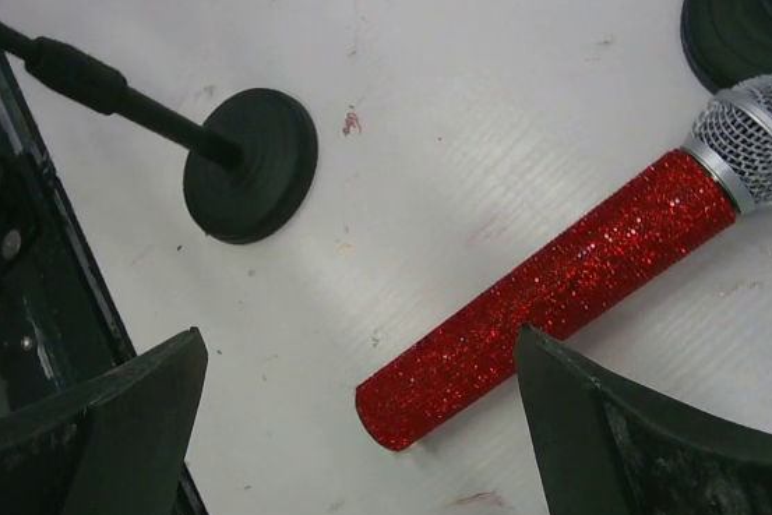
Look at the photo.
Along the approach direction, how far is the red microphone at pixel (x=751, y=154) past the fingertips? about 3.0 in
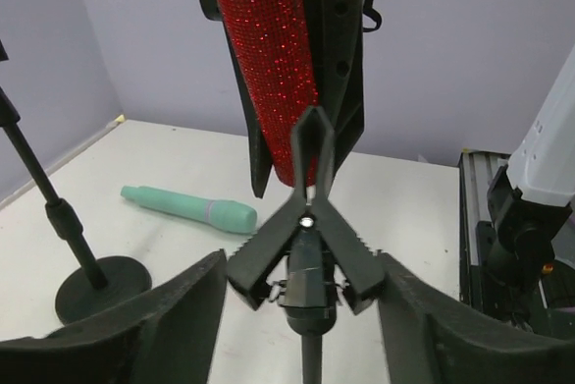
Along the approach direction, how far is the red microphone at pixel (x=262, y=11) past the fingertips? about 3.7 in
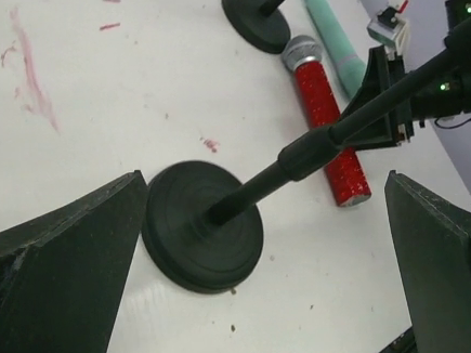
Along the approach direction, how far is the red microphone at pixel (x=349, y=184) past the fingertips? about 6.9 in
